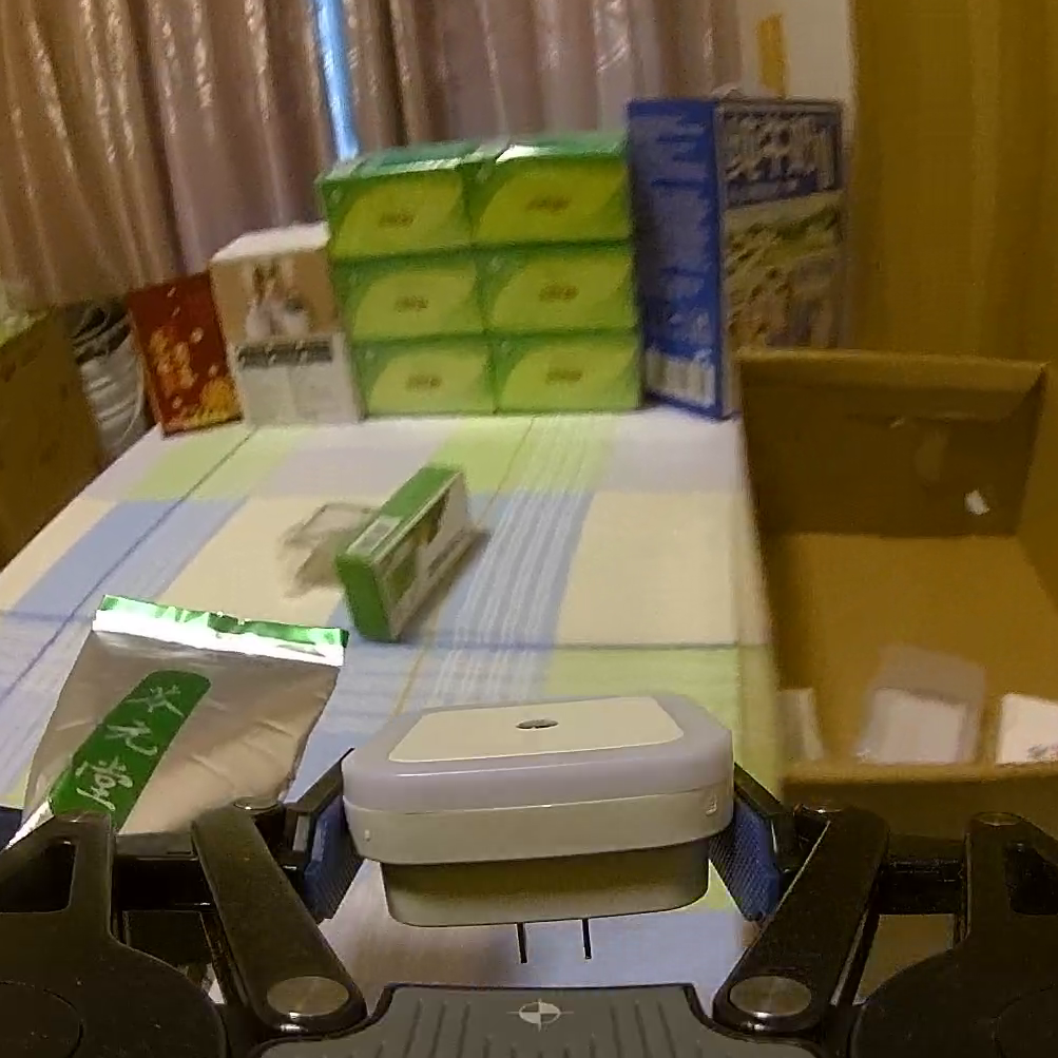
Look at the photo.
Quick question, how long is the small white square box located at (560, 809), in cm? Tell me briefly.

The longest visible dimension of the small white square box located at (560, 809) is 5.4 cm.

